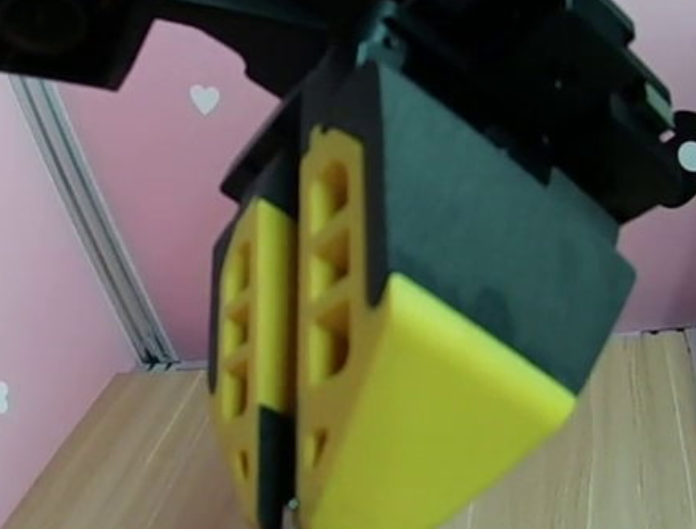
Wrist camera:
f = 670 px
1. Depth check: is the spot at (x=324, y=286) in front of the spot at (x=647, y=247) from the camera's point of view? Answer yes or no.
yes
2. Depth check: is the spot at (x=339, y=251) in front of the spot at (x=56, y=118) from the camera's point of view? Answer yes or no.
yes
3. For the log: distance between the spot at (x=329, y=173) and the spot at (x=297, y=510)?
5.3 cm
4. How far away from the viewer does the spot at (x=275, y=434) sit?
10.7 cm
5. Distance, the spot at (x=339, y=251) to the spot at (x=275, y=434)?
3.2 cm
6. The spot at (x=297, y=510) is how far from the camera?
9.4 cm
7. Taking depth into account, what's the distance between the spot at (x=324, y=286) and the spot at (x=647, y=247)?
64.3 cm
